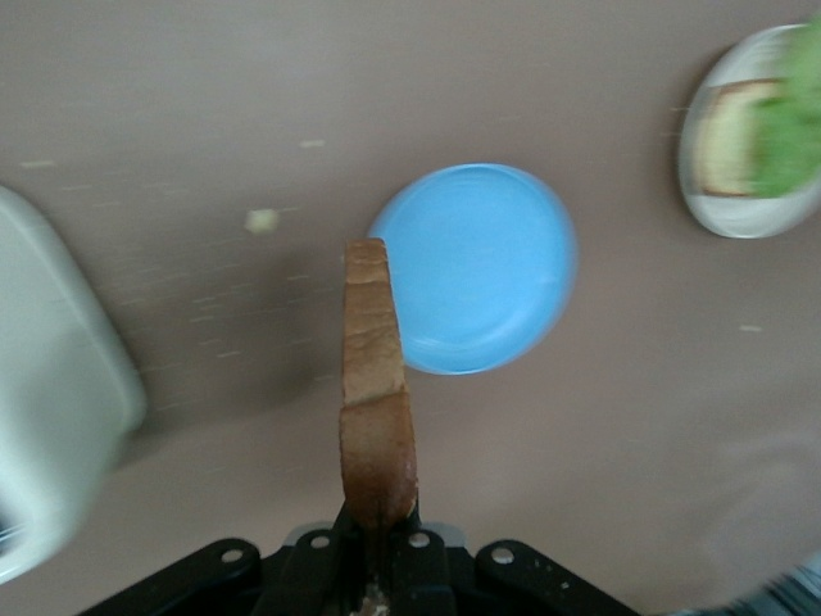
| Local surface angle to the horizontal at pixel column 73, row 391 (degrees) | 89 |
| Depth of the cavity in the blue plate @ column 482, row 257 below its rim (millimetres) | 15 |
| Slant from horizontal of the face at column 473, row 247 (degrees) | 1 |
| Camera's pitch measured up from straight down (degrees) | 25 |
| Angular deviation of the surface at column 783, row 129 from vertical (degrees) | 78 |
